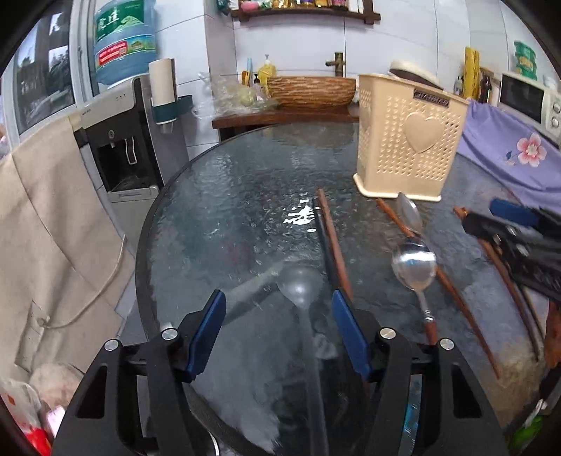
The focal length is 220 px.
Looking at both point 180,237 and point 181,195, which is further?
point 181,195

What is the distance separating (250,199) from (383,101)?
0.201m

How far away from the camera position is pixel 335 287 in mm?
167

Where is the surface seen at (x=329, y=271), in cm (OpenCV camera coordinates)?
(4.2, 3.1, 18.2)

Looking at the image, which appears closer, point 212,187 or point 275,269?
point 275,269

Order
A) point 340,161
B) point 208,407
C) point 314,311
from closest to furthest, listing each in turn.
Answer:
1. point 208,407
2. point 314,311
3. point 340,161

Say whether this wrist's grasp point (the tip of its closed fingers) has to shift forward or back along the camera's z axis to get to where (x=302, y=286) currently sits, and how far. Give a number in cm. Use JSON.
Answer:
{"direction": "forward", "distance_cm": 4.2}

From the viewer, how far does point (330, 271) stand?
181 millimetres

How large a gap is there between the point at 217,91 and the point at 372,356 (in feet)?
3.019

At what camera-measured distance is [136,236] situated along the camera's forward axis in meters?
0.861

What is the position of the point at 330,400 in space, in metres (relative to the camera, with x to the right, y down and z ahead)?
(0.032, 0.104, 0.104)

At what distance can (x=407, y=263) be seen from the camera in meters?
0.157

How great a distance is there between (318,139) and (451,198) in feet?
1.007

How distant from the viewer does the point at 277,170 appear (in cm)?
33.2

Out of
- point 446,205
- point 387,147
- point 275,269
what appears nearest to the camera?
point 275,269

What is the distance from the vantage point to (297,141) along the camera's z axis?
1.433ft

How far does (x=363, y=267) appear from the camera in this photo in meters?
0.183

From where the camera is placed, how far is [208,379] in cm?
11.8

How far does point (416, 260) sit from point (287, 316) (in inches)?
4.57

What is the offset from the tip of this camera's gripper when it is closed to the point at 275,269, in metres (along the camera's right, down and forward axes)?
(-0.004, -0.005, 0.057)

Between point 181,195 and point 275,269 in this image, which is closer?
point 275,269

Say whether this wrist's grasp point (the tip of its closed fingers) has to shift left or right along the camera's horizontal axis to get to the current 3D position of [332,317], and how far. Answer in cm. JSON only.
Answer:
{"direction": "right", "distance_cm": 4.0}

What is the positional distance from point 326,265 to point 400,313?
7.8 centimetres

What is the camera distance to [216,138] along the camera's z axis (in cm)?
82.8

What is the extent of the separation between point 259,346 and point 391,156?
243mm

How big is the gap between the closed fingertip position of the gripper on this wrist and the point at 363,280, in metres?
0.083

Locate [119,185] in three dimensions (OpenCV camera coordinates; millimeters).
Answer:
(-684, -217, 711)
